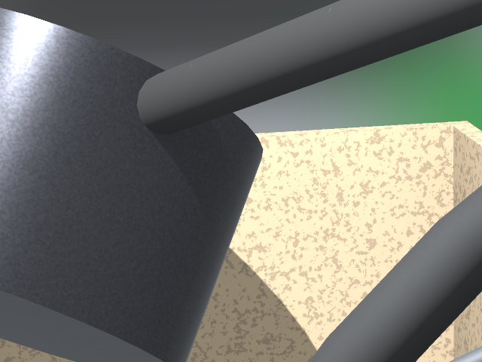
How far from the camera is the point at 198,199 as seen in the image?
2.028 feet

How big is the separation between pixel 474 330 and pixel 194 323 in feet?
0.579

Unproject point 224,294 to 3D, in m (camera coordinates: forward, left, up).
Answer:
(0.781, 0.008, -0.053)

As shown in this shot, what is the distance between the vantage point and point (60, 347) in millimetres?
689

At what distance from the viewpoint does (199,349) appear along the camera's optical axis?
0.786 m

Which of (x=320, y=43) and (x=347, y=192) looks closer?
(x=320, y=43)

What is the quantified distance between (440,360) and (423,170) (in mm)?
94

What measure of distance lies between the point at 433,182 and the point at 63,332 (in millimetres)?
223

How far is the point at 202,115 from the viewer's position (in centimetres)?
57.8

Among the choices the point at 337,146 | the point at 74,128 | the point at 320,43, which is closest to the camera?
the point at 320,43

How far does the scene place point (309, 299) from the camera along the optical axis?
0.788 meters

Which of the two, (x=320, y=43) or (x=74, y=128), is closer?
(x=320, y=43)

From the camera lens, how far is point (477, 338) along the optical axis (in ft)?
2.491

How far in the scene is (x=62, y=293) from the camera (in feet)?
1.910

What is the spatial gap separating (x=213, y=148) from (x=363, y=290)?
194 mm

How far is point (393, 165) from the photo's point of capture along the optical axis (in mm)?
779

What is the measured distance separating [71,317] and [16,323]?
3.08 inches

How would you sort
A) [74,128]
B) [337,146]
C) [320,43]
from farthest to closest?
[337,146], [74,128], [320,43]

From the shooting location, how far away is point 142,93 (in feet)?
1.955

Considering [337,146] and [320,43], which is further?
[337,146]

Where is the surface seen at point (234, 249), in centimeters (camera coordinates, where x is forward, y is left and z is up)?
(77.7, 0.3, -3.2)

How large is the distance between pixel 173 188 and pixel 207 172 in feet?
0.060

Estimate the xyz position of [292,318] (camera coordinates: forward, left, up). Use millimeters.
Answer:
(789, -24, -65)
